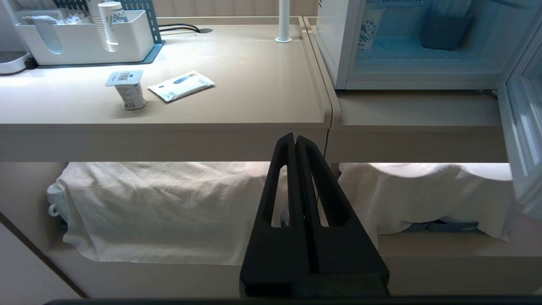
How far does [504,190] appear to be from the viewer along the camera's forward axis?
751mm

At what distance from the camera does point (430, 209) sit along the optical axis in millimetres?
817

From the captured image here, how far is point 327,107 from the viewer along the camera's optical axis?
0.503 m

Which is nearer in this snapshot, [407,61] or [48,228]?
[407,61]

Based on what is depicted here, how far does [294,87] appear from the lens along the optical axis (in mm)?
621

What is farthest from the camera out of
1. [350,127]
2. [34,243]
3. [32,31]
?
[34,243]

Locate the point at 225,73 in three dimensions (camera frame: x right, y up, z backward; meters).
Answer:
(-0.114, 0.205, -0.685)

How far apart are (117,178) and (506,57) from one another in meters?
1.015

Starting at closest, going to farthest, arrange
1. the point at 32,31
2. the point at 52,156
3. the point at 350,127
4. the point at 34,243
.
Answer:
the point at 350,127, the point at 52,156, the point at 32,31, the point at 34,243

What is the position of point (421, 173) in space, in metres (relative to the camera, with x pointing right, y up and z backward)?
(0.417, -0.050, -0.768)

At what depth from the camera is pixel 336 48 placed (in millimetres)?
563

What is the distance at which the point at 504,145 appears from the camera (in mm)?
540

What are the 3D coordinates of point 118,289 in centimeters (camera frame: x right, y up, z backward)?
(-54.3, -47.5, -97.4)

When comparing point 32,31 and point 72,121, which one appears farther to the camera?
point 32,31

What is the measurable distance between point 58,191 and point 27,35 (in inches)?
16.52

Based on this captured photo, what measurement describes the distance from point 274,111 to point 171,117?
0.196m

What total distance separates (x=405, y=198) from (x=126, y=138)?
73.1 centimetres

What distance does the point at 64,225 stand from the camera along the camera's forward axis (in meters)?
0.879

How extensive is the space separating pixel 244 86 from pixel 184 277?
0.659 meters

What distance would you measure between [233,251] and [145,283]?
36.9 cm

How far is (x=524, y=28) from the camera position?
0.511 m

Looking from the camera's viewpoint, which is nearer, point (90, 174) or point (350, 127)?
point (350, 127)

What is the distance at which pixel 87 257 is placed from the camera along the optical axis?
2.735 feet
